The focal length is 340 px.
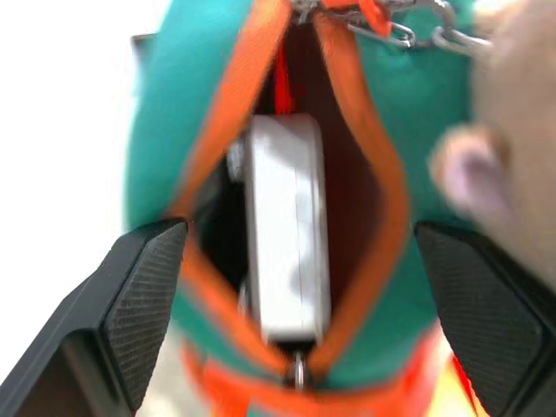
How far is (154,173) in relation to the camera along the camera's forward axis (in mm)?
94

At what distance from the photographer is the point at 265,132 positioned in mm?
102

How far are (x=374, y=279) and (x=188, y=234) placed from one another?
0.191 feet

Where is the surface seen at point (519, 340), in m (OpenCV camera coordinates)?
(0.044, 0.024, 0.061)

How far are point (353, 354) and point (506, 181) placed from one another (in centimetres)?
7.1

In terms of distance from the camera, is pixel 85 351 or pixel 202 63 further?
pixel 202 63

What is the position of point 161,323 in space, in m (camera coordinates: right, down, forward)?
(-0.029, 0.028, 0.083)

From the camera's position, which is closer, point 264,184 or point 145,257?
point 145,257

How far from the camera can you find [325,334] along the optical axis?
0.11m

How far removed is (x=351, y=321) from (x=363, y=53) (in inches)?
3.10

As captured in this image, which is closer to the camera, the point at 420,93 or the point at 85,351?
the point at 85,351

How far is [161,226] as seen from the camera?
0.294 feet

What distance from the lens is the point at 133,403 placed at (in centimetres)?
6.8

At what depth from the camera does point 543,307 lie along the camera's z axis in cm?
5.9

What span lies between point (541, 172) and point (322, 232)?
61 millimetres

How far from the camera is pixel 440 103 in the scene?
86mm

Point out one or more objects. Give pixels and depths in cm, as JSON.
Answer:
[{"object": "smooth white box", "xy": [287, 234], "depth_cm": 11.0}]

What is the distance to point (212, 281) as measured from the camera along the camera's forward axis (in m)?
0.12
